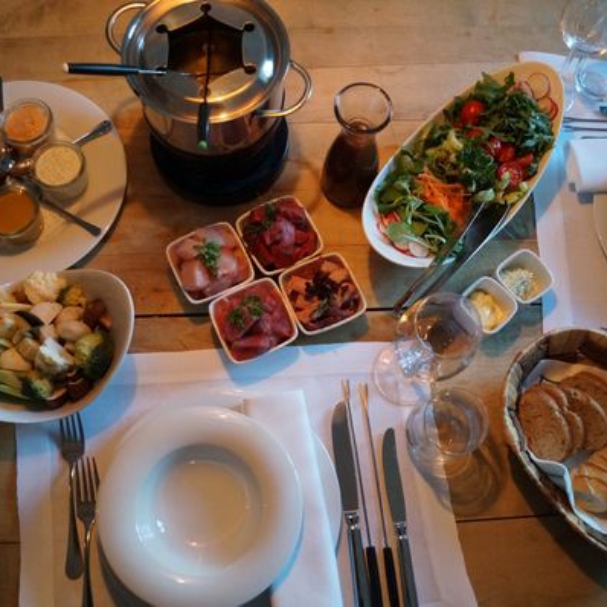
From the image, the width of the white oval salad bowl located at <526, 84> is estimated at 17.0 cm.
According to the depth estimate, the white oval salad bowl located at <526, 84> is 92.4 cm from the camera.
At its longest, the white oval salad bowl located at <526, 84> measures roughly 33.2 cm.
